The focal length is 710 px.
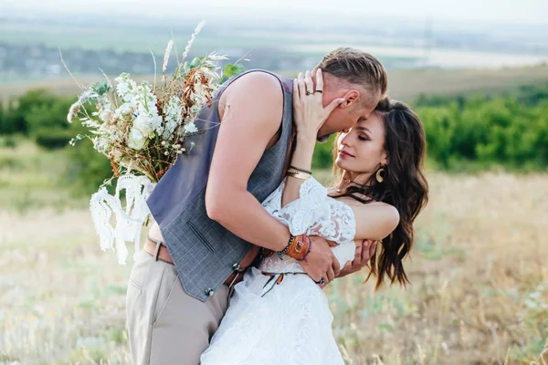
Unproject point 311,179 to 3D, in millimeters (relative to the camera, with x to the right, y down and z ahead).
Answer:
(194, -16, 3619)

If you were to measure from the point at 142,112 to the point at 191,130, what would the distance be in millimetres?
251

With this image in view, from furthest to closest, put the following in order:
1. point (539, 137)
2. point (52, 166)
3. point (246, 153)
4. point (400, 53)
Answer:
point (400, 53), point (52, 166), point (539, 137), point (246, 153)

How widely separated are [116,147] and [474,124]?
75.2 feet

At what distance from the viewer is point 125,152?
3.59 m

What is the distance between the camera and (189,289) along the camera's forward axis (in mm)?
3479

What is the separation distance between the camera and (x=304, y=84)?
3.51 metres

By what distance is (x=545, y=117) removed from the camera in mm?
24531

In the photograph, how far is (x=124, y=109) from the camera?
343 cm

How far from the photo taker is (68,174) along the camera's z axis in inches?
1142

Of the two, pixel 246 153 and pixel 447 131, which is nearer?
pixel 246 153

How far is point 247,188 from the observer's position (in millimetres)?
3527

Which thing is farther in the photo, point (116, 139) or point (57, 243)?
point (57, 243)

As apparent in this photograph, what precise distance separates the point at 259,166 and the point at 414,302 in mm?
4690

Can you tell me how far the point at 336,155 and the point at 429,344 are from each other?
2.68 metres

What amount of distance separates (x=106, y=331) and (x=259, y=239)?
3.73 metres

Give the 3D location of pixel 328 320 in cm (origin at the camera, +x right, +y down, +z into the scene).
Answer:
(29, 74, 377)

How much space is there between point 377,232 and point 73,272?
21.3 ft

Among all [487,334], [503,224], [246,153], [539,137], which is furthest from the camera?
[539,137]

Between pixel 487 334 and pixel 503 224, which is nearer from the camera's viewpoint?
pixel 487 334

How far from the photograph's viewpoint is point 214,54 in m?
3.59

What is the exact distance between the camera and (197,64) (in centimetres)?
362

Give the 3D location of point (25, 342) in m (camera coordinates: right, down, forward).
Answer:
(-2.11, 1.36, 5.98)
